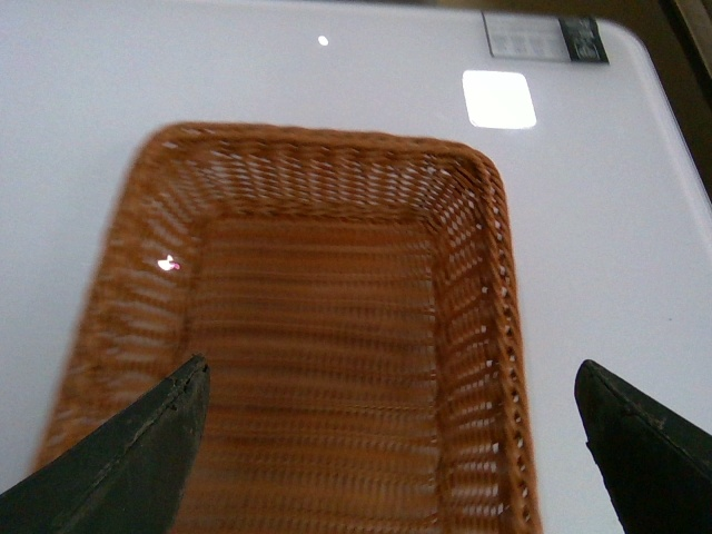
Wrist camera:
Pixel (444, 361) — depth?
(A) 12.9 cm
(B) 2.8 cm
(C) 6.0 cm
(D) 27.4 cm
(D)

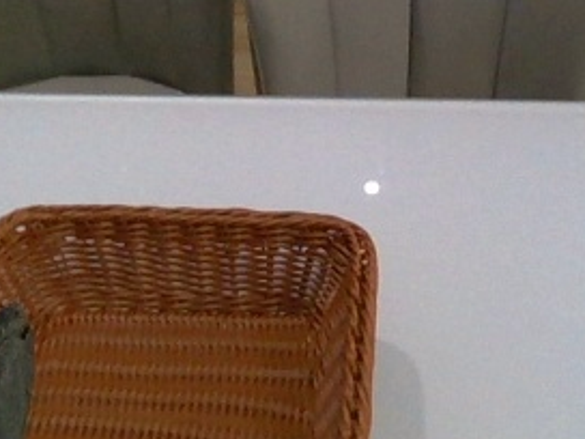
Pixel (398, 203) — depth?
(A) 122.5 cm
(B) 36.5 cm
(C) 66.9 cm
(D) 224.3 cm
(C)

